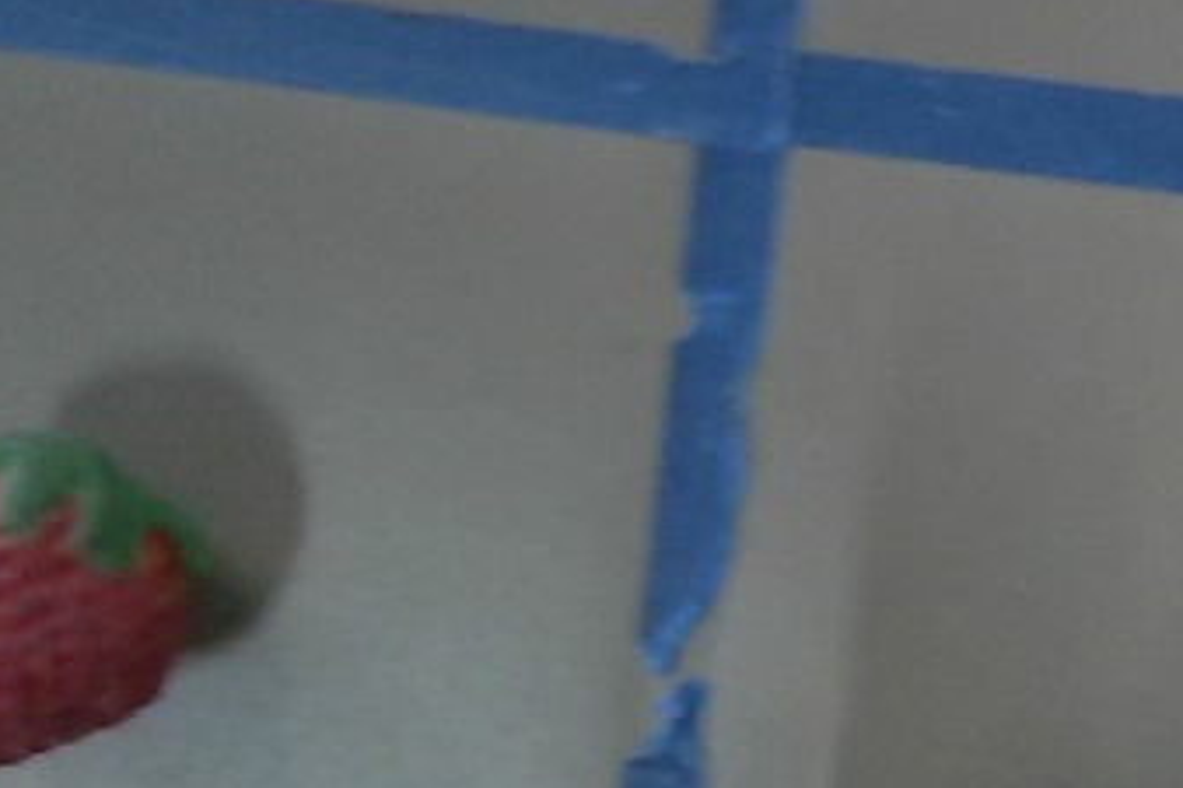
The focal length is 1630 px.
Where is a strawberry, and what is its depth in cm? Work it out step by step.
Position in the image: (33, 590)
Endpoints: (24, 754), (54, 437)
Apparent size = √((54 - 24)² + (754 - 437)²) = 318 px
True size ≈ 3.2 cm
Depth = focal length · true size / apparent size = 1630 · 3.2 / 318 = 16.4 cm
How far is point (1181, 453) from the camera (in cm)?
17.2
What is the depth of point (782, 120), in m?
0.172
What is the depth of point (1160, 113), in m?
0.168
